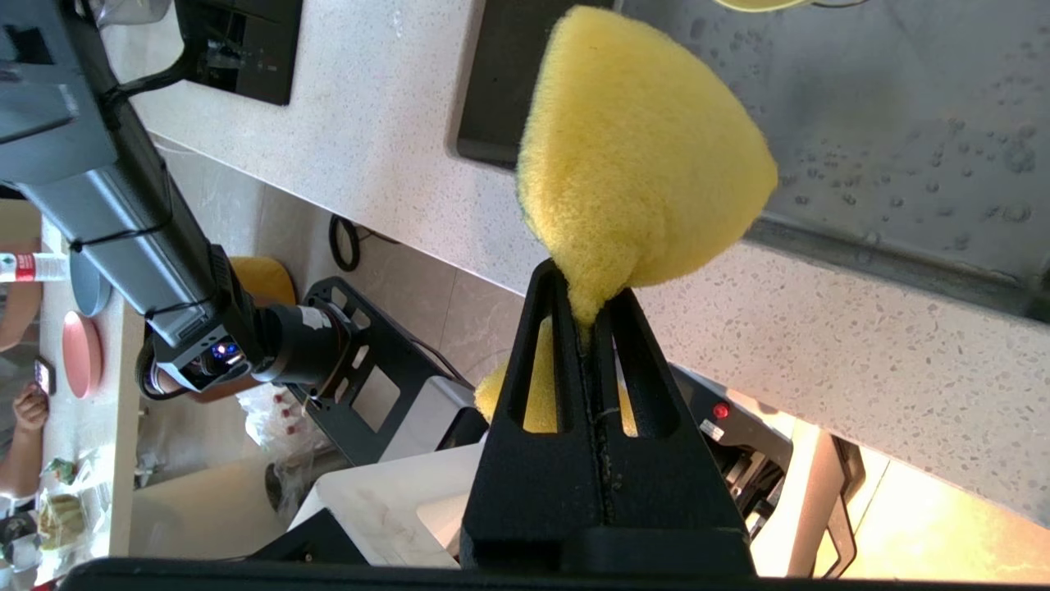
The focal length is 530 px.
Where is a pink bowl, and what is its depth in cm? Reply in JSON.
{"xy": [82, 345], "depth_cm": 113.9}
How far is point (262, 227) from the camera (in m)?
2.307
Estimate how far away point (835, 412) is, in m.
0.338
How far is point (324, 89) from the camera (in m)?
0.636
